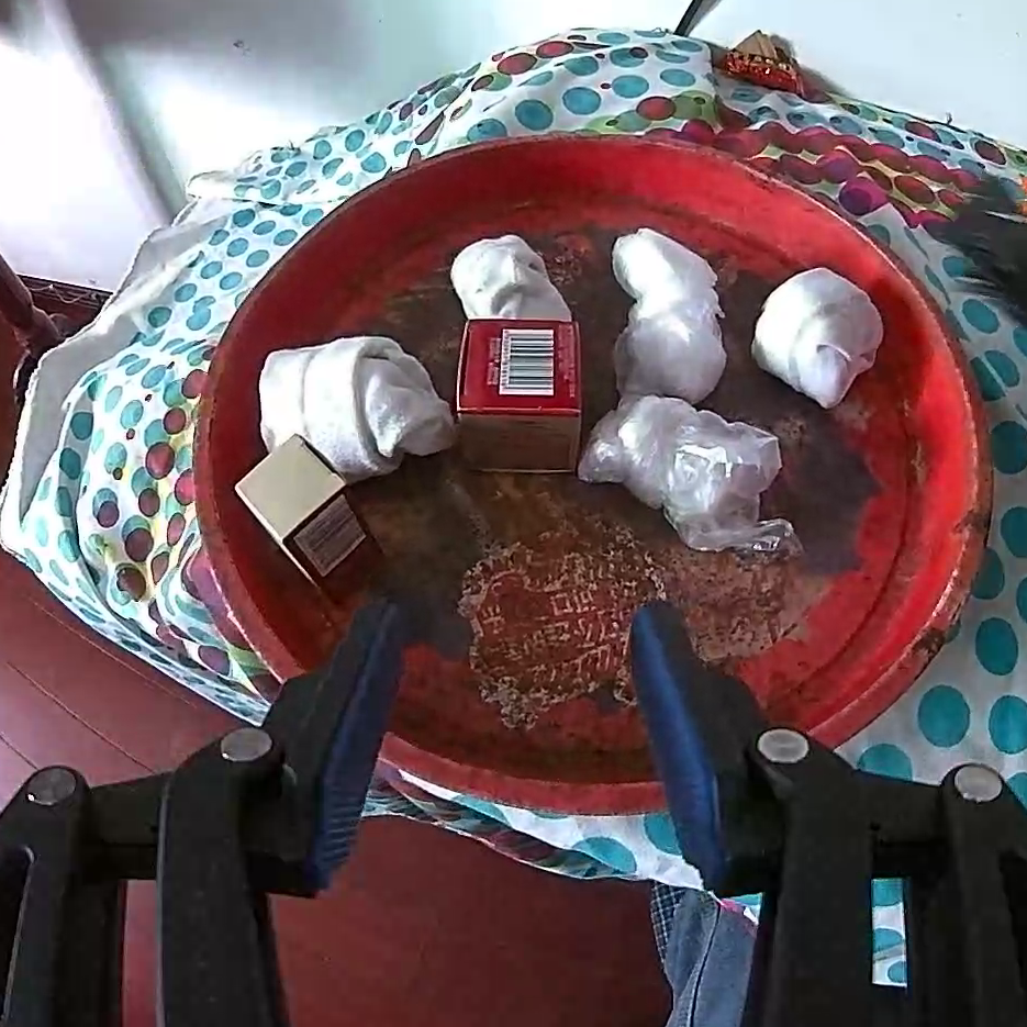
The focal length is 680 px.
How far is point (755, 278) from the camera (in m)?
0.324
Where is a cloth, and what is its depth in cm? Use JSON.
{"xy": [356, 398], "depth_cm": 23.7}
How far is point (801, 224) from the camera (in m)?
0.315
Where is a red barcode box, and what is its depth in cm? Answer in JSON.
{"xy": [521, 368], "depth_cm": 24.6}
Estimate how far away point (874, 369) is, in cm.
28.6
